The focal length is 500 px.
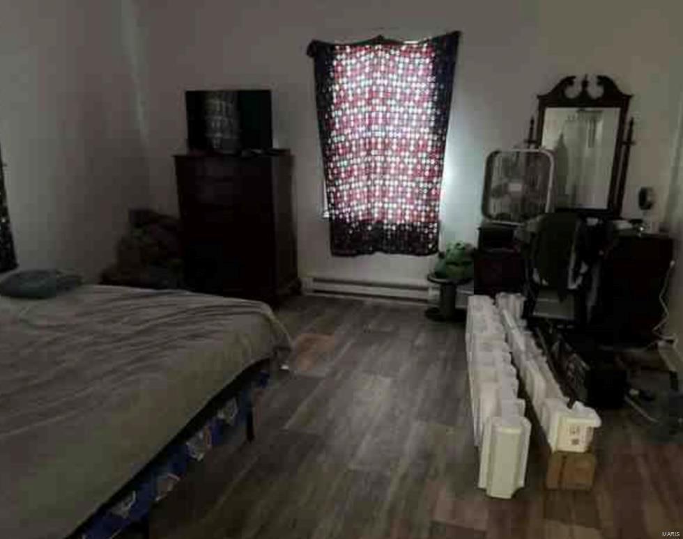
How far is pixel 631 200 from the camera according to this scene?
3533mm

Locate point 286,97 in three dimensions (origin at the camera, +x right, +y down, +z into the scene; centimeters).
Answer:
(-45, -139, 406)

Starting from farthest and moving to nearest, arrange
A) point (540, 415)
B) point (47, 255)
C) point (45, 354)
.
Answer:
point (47, 255), point (540, 415), point (45, 354)

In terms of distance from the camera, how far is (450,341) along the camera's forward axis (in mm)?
3438

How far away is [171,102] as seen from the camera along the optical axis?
436 centimetres

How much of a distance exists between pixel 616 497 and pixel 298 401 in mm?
1490

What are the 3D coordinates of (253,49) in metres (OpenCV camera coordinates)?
(-0.71, -1.77, 4.04)

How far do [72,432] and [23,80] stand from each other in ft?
9.75

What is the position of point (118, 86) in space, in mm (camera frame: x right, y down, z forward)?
(-1833, -1512, 4145)

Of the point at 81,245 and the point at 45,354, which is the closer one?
the point at 45,354

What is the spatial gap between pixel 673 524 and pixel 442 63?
303 centimetres

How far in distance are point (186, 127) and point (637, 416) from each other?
3.90 m

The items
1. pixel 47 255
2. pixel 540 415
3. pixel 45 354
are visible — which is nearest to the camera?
pixel 45 354

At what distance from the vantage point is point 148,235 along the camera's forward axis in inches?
164

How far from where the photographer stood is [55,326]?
2.01 metres

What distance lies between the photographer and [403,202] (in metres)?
3.93

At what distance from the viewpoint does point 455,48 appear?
358cm

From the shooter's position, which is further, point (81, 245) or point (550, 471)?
point (81, 245)

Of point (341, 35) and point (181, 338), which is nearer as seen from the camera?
point (181, 338)

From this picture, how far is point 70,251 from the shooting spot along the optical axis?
382cm

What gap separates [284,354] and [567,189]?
235cm

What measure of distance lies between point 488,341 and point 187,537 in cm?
164

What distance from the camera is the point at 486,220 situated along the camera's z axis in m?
3.78
